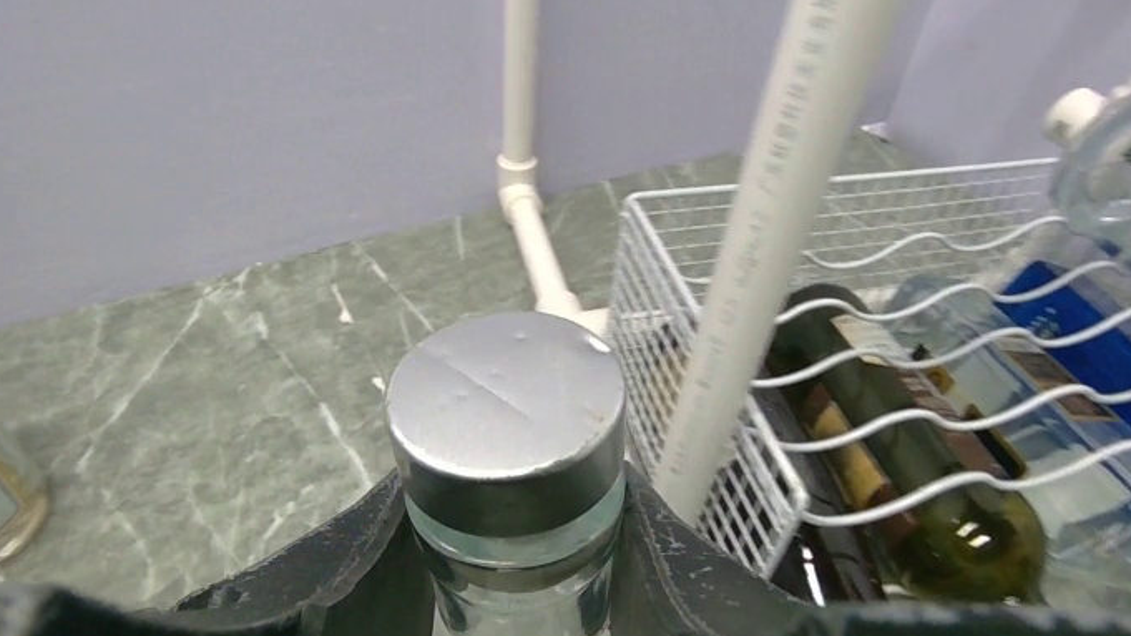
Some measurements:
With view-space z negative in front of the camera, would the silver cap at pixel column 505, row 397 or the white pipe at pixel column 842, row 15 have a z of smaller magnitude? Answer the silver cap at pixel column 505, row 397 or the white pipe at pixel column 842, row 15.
the silver cap
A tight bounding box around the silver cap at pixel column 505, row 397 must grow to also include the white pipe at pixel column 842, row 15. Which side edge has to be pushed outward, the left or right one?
right
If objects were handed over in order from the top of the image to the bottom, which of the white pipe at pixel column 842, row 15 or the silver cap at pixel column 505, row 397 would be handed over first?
the white pipe
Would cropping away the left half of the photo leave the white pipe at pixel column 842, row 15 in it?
yes
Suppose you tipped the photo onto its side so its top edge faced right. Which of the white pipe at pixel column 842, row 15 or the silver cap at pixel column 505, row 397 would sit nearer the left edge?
the silver cap
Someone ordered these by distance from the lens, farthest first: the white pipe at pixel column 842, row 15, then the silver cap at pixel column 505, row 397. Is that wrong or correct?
correct
